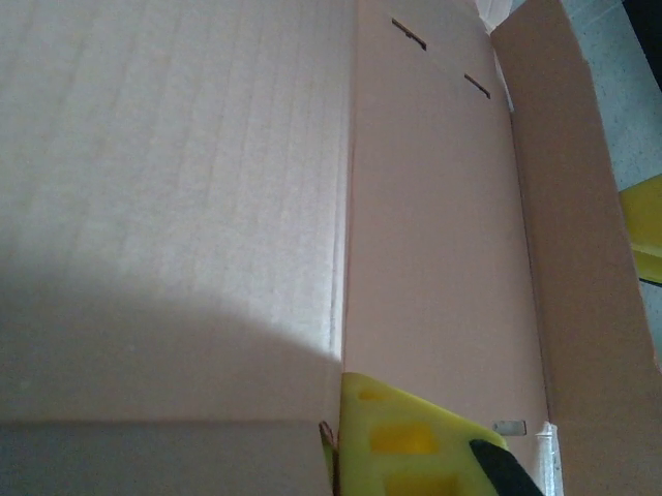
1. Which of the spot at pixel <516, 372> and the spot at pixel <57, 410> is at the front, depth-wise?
The spot at pixel <57, 410>
